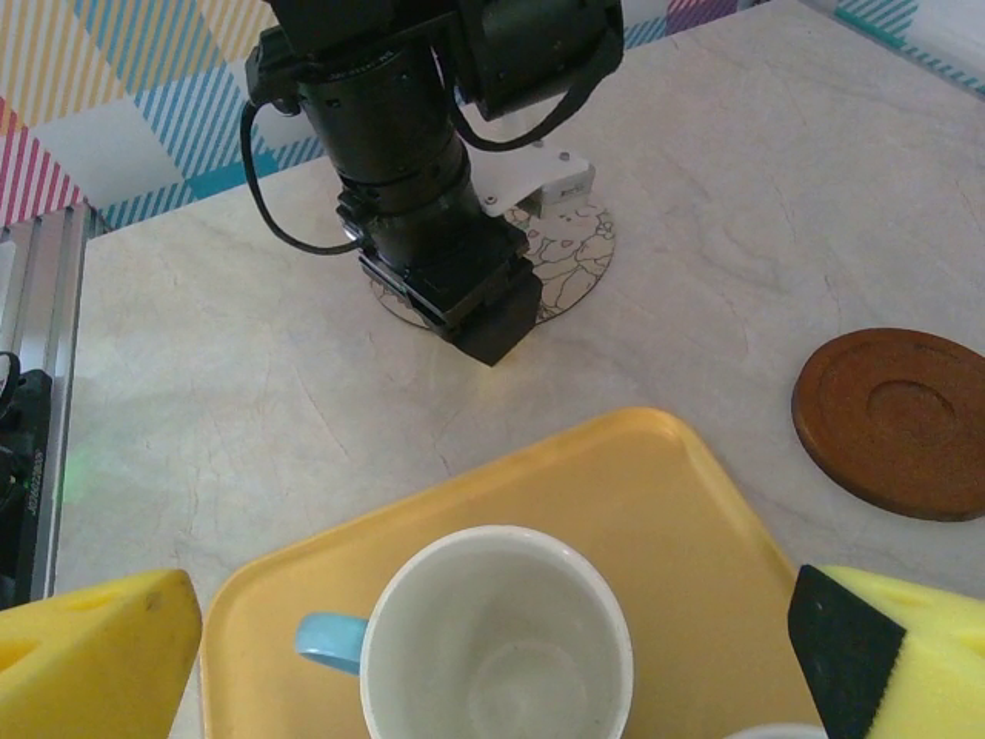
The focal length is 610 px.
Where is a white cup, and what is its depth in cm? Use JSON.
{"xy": [494, 638], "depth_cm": 26.5}
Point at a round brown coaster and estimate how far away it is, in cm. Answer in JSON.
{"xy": [887, 399], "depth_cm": 31.6}
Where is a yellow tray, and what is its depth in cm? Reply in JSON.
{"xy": [627, 485], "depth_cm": 31.5}
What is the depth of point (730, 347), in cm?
35.9
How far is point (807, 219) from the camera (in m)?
0.410
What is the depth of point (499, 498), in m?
0.322
